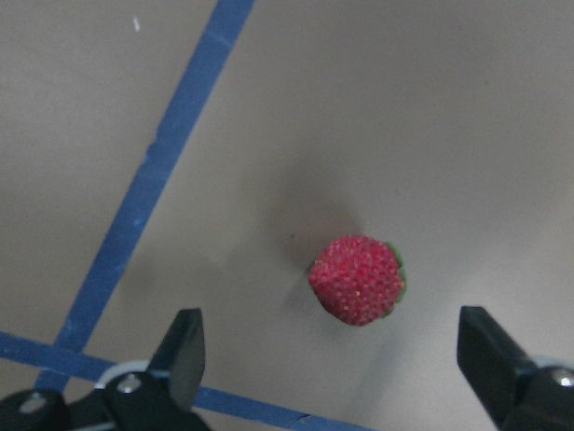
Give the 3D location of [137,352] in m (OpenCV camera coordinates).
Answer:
(-0.054, 0.049, 0.158)

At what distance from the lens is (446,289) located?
0.181m

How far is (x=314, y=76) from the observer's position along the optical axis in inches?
5.46

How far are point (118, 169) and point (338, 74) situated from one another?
0.076 m

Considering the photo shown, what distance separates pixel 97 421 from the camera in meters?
0.094

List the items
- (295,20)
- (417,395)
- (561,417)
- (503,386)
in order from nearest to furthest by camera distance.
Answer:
(561,417), (503,386), (295,20), (417,395)

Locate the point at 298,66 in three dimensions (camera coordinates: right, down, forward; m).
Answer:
(0.004, -0.047, 0.137)

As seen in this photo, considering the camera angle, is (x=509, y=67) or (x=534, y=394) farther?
(x=509, y=67)

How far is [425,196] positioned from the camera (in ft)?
0.536

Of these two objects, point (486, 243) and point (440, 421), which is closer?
point (486, 243)

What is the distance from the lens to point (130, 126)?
5.30 inches

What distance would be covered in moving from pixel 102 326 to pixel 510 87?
0.168m

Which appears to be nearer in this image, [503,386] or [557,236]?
[503,386]

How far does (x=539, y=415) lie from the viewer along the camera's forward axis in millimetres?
83

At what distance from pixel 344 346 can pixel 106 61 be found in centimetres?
13.4

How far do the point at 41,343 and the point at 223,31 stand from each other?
0.119 m

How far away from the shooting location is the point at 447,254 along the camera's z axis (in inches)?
6.89

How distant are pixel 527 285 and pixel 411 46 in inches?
4.69

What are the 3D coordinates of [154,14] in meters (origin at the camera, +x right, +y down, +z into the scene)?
(-0.038, -0.058, 0.126)

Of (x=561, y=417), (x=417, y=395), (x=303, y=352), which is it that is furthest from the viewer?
(x=417, y=395)

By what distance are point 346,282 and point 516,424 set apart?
6.5cm

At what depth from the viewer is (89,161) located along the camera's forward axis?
13.5 centimetres

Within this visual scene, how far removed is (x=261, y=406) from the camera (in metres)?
0.179
